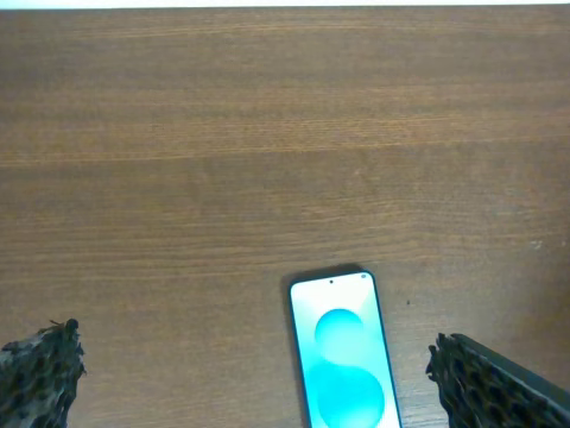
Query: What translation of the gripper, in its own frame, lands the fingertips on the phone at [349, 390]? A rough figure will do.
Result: 7 cm to the right, then 20 cm down, then 15 cm forward
